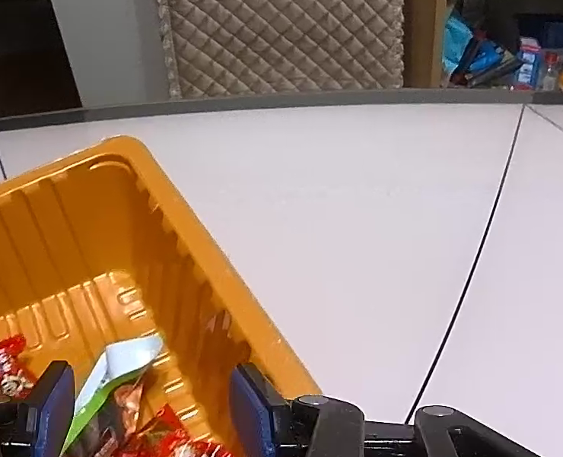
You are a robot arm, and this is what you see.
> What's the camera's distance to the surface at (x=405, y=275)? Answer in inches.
12 inches
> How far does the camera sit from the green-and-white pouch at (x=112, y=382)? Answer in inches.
9 inches
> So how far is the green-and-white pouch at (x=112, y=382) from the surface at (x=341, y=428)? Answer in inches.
6 inches
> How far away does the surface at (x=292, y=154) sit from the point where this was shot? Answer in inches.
15 inches
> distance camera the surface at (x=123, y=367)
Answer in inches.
9 inches
